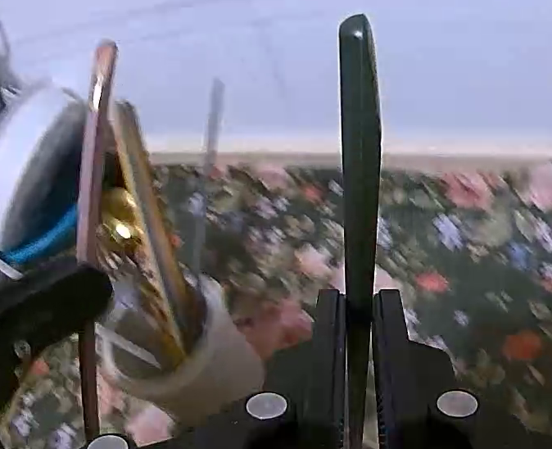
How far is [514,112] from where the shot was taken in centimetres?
36.8

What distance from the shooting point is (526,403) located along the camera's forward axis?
0.963 ft

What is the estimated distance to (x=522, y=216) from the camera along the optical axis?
38.3cm

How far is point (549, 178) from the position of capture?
377 millimetres

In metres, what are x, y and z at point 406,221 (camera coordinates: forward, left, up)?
(0.427, -0.112, 0.002)

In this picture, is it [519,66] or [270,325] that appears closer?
[519,66]

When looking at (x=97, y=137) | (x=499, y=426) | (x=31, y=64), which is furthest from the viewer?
(x=31, y=64)

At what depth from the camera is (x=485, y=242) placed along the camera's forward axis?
0.387 m

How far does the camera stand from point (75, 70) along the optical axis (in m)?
0.522

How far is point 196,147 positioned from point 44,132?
0.554 feet

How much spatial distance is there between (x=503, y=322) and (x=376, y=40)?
236mm

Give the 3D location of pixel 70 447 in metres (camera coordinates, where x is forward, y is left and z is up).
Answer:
(0.387, 0.184, -0.195)

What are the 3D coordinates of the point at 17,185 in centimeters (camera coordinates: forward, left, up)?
(43.8, 24.8, 3.2)

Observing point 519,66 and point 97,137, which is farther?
point 519,66

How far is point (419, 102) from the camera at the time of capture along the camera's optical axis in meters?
0.398

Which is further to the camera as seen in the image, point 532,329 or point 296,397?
point 532,329

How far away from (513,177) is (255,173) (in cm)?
25.3

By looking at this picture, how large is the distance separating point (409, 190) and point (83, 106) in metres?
0.386

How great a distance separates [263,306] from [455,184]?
197 mm

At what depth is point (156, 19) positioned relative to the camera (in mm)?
428

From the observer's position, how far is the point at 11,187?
0.436m

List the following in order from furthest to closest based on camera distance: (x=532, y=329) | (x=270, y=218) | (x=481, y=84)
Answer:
1. (x=270, y=218)
2. (x=481, y=84)
3. (x=532, y=329)

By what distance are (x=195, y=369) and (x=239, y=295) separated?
14.5 centimetres
